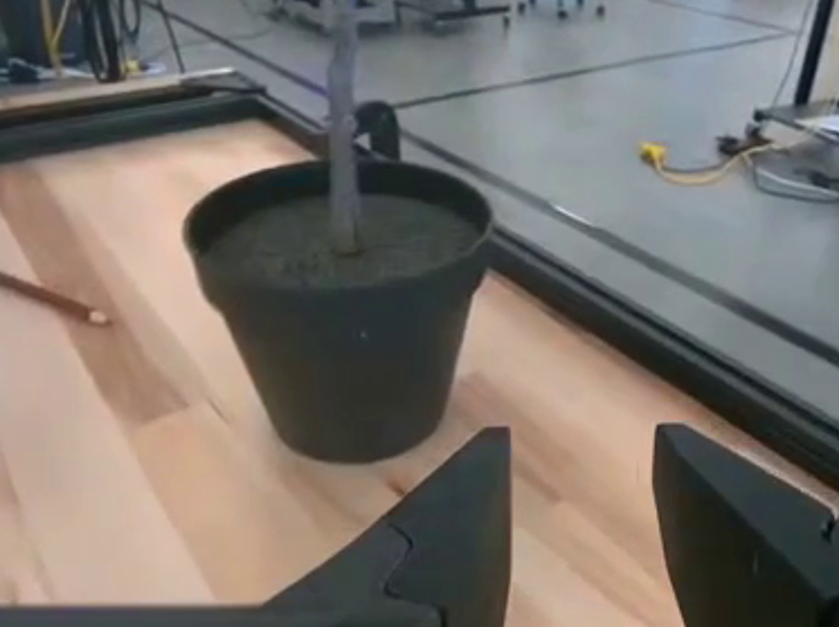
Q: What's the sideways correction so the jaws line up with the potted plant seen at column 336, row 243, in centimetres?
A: Left 8 centimetres.
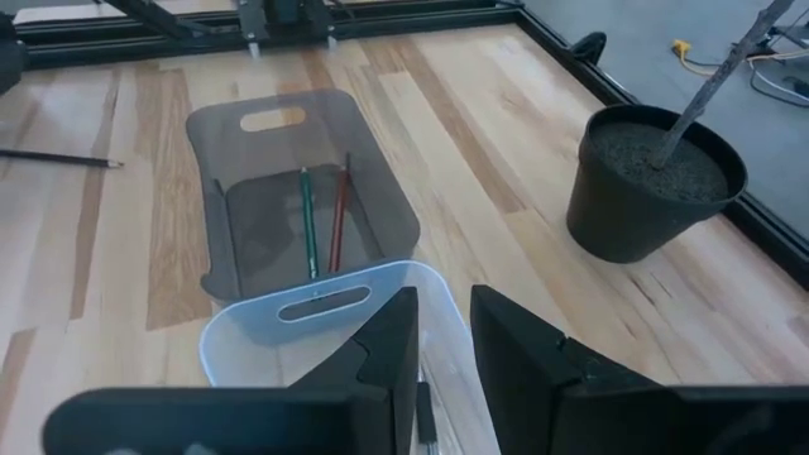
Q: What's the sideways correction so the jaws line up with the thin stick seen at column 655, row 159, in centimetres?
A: Right 19 centimetres.
